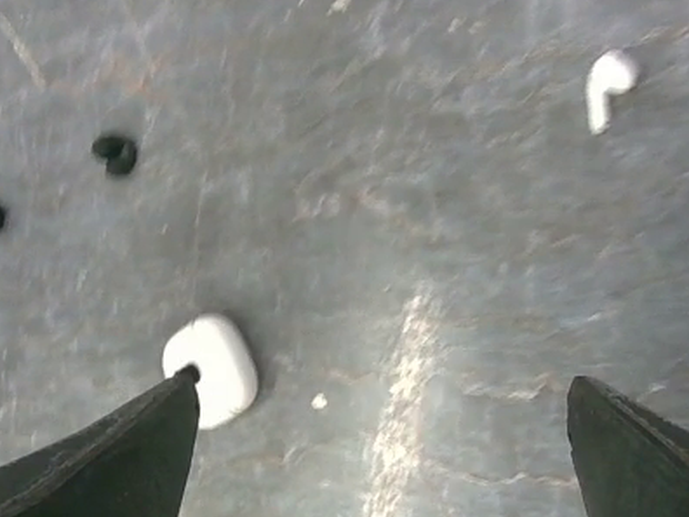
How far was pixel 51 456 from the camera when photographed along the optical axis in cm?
10.1

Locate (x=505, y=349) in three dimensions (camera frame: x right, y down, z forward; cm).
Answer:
(7.2, 4.0, 29.9)

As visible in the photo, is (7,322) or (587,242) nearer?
(587,242)

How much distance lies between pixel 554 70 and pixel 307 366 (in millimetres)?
182

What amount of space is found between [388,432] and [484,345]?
62 mm

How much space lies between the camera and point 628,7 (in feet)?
0.958

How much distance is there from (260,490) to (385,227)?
149 mm

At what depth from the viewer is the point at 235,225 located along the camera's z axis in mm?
371

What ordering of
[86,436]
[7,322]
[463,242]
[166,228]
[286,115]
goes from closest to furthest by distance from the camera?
[86,436], [463,242], [286,115], [166,228], [7,322]

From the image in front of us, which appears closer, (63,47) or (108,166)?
(108,166)

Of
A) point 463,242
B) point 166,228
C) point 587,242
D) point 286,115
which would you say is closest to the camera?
point 587,242

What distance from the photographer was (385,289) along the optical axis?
0.328 metres

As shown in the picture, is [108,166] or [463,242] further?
[108,166]

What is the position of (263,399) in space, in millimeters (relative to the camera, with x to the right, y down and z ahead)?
(-41, 73, 351)

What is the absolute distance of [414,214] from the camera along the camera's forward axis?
0.325 meters

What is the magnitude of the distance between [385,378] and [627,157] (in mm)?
147

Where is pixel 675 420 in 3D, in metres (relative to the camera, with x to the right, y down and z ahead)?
(0.135, 0.066, 0.264)

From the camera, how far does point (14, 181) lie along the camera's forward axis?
0.451 m

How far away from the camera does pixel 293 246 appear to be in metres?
0.353

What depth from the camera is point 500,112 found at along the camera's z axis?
1.025 feet

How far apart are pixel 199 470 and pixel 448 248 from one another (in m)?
0.179

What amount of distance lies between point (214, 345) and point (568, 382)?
6.71 inches

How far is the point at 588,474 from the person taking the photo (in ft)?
0.423
